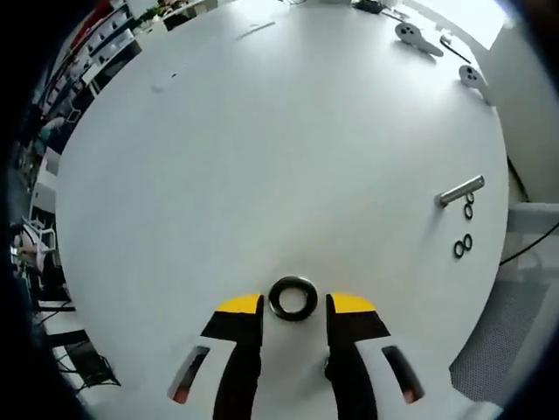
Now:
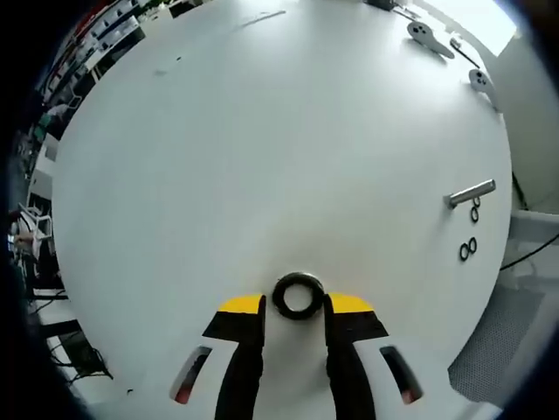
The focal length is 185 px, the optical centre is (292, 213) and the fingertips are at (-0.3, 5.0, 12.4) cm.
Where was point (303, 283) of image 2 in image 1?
[298, 286]
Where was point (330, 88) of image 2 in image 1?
[322, 97]
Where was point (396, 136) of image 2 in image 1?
[386, 139]
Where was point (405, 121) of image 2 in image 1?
[395, 123]
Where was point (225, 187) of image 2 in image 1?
[224, 198]
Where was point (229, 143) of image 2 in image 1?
[226, 156]
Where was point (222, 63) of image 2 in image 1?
[218, 75]
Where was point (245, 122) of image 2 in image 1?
[242, 134]
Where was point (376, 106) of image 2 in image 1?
[367, 111]
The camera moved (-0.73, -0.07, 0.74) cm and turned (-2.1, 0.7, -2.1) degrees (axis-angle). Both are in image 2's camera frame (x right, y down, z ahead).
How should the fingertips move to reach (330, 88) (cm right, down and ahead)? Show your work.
In image 1: (322, 97)
Lens distortion: too large to triangulate
Depth by eye ≈ 15.5 cm
Right of the camera ≈ 3.9 cm
Down from the camera ≈ -12.7 cm
From the fingertips = (right, down, depth) − fingertips = (3.9, -12.7, 15.5) − (-0.3, 5.0, 12.4) = (4.2, -17.7, 3.1) cm
Between the fingers? no
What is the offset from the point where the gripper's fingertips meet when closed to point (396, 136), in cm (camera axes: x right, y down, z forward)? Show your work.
In image 1: (386, 139)
Lens distortion: too large to triangulate
Depth by eye ≈ 14.5 cm
Right of the camera ≈ 10.0 cm
Down from the camera ≈ -7.3 cm
From the fingertips = (right, down, depth) − fingertips = (10.0, -7.3, 14.5) − (-0.3, 5.0, 12.4) = (10.3, -12.3, 2.1) cm
Between the fingers? no
